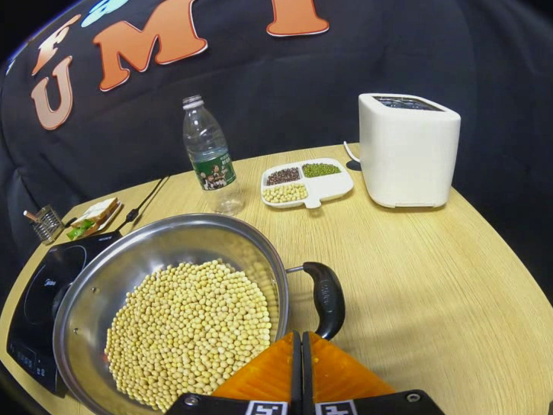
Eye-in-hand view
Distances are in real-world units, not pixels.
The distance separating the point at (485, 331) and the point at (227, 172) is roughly 0.393 m.
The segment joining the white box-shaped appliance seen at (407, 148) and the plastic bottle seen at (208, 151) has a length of 0.265 m.
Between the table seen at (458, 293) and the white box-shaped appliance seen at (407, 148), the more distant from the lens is the white box-shaped appliance.
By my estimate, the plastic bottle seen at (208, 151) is 0.333 m from the camera.
